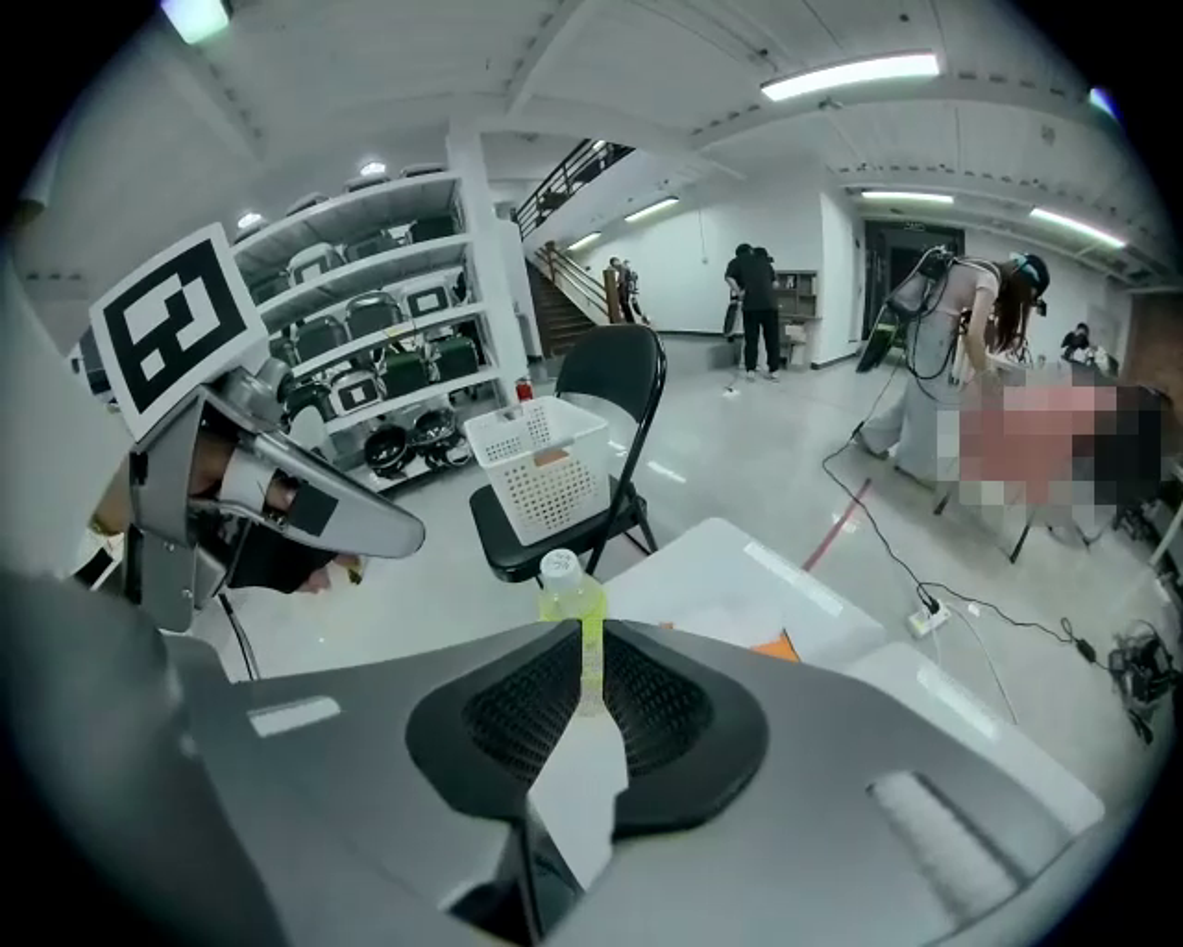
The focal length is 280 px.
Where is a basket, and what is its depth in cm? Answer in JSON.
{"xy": [540, 452], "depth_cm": 47.1}
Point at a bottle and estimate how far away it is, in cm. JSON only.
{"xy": [568, 592], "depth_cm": 21.1}
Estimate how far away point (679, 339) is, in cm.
452.0
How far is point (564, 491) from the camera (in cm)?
55.0
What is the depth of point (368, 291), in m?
1.458
